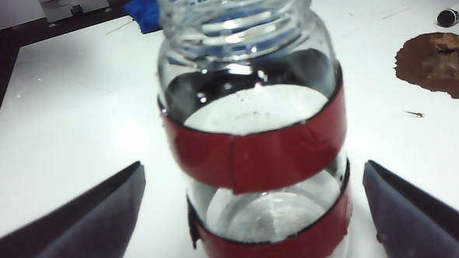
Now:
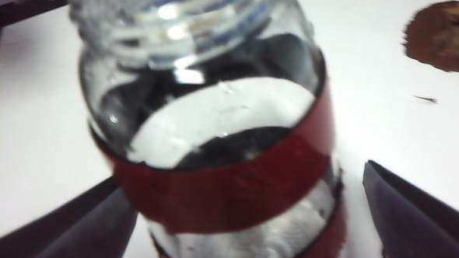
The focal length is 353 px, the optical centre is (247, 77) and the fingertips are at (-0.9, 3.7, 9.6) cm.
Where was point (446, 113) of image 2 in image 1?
[432, 126]
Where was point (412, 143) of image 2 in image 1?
[404, 149]
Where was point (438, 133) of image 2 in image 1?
[426, 141]
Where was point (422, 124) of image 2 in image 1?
[412, 134]
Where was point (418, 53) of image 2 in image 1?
[407, 75]
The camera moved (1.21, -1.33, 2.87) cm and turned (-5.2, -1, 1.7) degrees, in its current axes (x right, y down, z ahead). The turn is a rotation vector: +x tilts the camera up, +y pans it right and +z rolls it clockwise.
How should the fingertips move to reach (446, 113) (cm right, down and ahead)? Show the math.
In image 1: (432, 126)
Lens distortion: small
Without the rotation = (432, 126) rotated by (5.2, 1, -1.7) degrees = (439, 88)
Disparity in y = 88 - 113 = -25 px
Pixels from centre = 88 - 77 = 11 px
Depth = (focal length × move down - pixels from centre × move ahead) / disparity = (353 × (-1.33) - 11 × 2.87) / (-25) = (-469.49 - 31.57) / (-25) = -501.06 / (-25) = 20.0 cm
Right of the camera = (x - centre x) × depth / focal length = (446 - 247) × 20.0 / 353 = 11.3 cm
Down from the camera = (y - centre y) × depth / focal length = (113 - 77) × 20.0 / 353 = 2.0 cm
Offset = (right, down, depth) - fingertips = (11.3, 2.0, 20.0) - (-0.9, 3.7, 9.6) = (12.2, -1.7, 10.4) cm
Between the fingers? no
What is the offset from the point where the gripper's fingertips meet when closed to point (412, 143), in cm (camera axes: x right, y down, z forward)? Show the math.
In image 1: (404, 149)
Lens distortion: small
Without the rotation = (404, 149) rotated by (5.2, 1, -1.7) degrees = (411, 112)
Disparity in y = 112 - 143 = -31 px
Pixels from centre = 112 - 77 = 35 px
Depth = (focal length × move down - pixels from centre × move ahead) / disparity = (353 × (-1.33) - 35 × 2.87) / (-31) = (-469.49 - 100.45) / (-31) = -569.94 / (-31) = 18.4 cm
Right of the camera = (x - centre x) × depth / focal length = (412 - 247) × 18.4 / 353 = 8.6 cm
Down from the camera = (y - centre y) × depth / focal length = (143 - 77) × 18.4 / 353 = 3.4 cm
Offset = (right, down, depth) - fingertips = (8.6, 3.4, 18.4) - (-0.9, 3.7, 9.6) = (9.5, -0.3, 8.8) cm
Between the fingers? no
